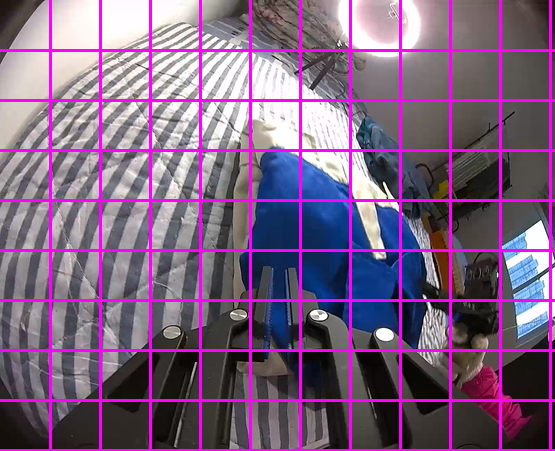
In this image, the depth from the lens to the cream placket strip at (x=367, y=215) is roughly 24.9 cm.
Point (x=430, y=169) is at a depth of 195.9 cm.
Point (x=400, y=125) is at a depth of 161.2 cm.
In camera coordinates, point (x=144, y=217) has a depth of 14.4 cm.
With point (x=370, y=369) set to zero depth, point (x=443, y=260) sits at 141.3 cm.
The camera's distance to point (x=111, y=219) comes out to 12.5 cm.
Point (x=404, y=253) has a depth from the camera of 25.8 cm.
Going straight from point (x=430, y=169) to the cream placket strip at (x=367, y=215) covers 244.3 cm.
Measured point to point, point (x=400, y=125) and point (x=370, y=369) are 213.3 cm apart.
